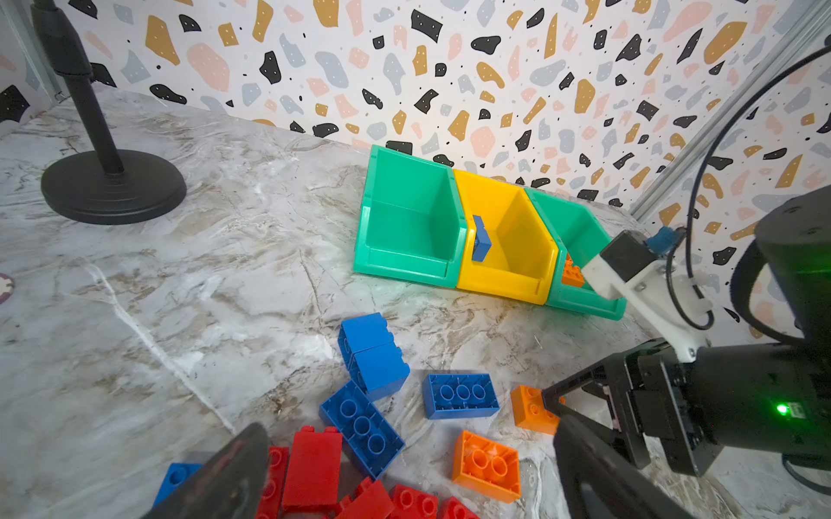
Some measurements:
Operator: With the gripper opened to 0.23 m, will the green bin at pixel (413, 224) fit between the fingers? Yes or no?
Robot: Yes
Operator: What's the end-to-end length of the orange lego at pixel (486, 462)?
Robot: It measures roughly 0.053 m.
